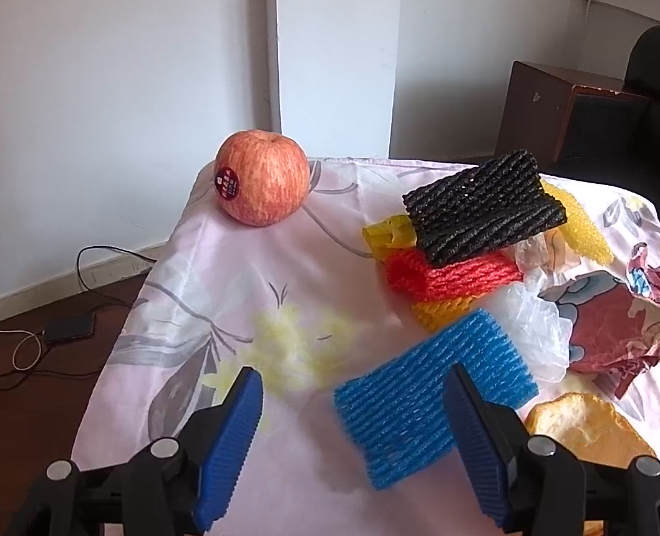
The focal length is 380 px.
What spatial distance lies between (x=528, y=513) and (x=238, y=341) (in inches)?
7.89

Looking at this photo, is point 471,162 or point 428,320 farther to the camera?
point 471,162

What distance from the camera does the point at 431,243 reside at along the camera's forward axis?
211 mm

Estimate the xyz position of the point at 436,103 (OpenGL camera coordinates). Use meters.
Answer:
(0.343, 0.544, -1.152)

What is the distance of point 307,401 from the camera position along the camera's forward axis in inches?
7.93

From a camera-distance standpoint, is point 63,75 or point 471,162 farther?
point 471,162

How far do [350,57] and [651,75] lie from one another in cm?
93.8

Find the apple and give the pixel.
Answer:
(262, 178)

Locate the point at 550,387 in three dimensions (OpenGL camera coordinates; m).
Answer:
(0.136, -0.075, -0.203)

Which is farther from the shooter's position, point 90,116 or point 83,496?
point 90,116

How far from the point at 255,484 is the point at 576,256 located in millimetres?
260

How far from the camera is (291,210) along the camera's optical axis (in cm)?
32.0

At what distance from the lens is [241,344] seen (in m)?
0.232

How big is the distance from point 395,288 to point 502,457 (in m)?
0.194

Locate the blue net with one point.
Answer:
(433,394)

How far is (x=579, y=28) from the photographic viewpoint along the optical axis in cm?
108.9

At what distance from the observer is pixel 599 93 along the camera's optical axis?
2.137 feet

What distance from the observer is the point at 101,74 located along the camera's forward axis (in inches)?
25.56

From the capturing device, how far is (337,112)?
2.674 feet
